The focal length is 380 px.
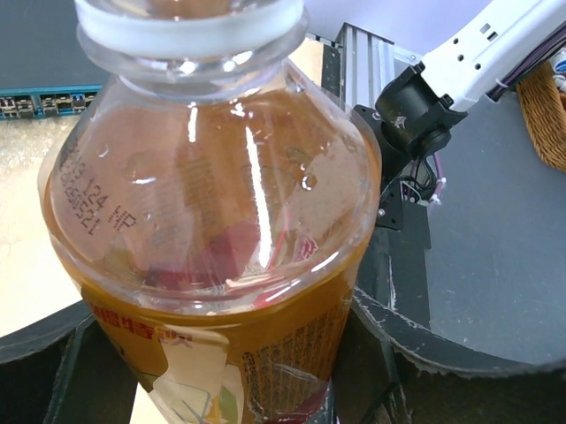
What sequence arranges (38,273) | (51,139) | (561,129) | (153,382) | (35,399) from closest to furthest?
(35,399) → (153,382) → (38,273) → (51,139) → (561,129)

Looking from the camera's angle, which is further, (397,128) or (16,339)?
(397,128)

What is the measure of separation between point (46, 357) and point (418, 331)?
3.12 inches

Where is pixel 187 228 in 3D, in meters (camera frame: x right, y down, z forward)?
(-0.016, 0.003, 0.063)

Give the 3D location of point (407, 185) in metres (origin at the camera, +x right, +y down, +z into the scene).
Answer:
(0.166, -0.035, 0.525)

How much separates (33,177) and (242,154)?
1.294 ft

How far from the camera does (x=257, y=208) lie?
0.065m

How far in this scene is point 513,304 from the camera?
0.512m

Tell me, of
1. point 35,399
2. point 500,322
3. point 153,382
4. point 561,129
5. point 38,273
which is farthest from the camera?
point 561,129

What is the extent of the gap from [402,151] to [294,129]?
42.7cm

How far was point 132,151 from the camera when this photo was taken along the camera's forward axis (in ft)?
0.209

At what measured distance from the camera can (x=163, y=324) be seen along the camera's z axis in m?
0.064

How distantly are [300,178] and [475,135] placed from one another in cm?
68.4

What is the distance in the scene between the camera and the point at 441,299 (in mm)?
474

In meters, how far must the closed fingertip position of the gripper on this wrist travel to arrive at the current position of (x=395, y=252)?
0.370

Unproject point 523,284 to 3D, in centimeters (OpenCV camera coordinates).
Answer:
(32.6, 9.9, 53.6)

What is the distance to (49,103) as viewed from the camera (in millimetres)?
389

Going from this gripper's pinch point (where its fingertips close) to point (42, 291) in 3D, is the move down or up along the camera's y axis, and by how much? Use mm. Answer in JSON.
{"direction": "down", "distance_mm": 47}

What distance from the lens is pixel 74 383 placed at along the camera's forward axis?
0.078 metres

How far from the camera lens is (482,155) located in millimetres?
644

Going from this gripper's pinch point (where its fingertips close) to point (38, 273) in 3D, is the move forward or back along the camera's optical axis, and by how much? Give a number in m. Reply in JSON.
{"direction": "forward", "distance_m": 0.185}

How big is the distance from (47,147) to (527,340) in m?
0.610

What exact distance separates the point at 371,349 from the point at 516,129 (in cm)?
76.7

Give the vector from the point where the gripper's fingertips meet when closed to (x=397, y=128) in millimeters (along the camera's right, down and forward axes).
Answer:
(145, -119, 291)

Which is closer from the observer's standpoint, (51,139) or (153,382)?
(153,382)

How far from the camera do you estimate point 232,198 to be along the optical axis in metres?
0.064

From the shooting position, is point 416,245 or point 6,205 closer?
point 6,205
